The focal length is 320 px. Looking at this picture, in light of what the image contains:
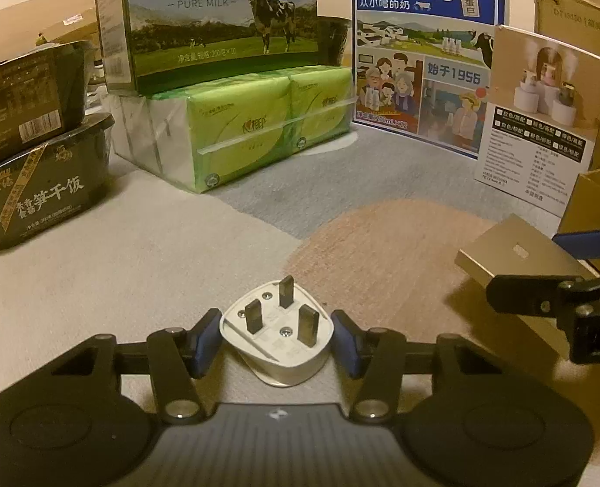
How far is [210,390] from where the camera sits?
0.449ft

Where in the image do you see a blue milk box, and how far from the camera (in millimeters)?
[425,52], 353 millimeters

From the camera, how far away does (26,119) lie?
0.636 feet

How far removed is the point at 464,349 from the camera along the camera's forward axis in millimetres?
85

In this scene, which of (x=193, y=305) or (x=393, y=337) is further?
(x=193, y=305)

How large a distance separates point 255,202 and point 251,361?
0.543 feet

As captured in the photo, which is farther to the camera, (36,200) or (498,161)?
(498,161)

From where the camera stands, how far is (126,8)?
20.4 cm

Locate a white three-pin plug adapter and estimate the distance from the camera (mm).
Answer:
(277, 335), 135 mm

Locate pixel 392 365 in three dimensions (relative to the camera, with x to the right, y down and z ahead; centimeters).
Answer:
(2.5, 3.3, 8.1)

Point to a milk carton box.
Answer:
(216, 17)

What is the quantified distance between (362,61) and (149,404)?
0.482 m

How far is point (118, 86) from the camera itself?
281mm

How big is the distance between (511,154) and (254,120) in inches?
10.65

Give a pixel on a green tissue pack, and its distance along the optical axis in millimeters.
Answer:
(242, 126), 285 millimeters

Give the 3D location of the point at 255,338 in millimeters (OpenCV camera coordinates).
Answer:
(-19, 41, 133)

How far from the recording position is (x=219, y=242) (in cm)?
23.0

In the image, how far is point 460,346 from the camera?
86mm

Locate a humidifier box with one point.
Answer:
(543,109)

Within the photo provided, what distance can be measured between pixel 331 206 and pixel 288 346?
16.1 centimetres

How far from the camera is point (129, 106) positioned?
0.960 ft

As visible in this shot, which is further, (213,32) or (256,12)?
(256,12)
